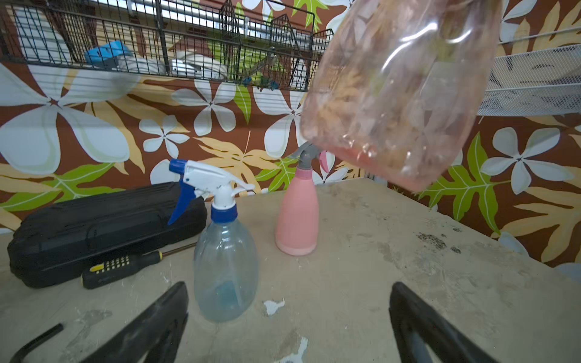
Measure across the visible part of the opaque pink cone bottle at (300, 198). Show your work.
Actual size ≈ 6.1 cm
Edge pixels: (284, 196), (318, 201)
Apparent size = √((318 − 284)² + (201 − 196)²) = 34 px
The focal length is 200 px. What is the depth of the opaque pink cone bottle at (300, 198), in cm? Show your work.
Distance from the camera = focal length × actual size ÷ apparent size = 200 × 6.1 ÷ 34 = 35.9 cm
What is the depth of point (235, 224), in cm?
25.1
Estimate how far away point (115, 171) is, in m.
0.45
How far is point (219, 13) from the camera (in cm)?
41.1
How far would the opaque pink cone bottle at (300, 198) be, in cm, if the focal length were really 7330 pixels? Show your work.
Distance from the camera = focal length × actual size ÷ apparent size = 7330 × 6.1 ÷ 34 = 1315.1 cm
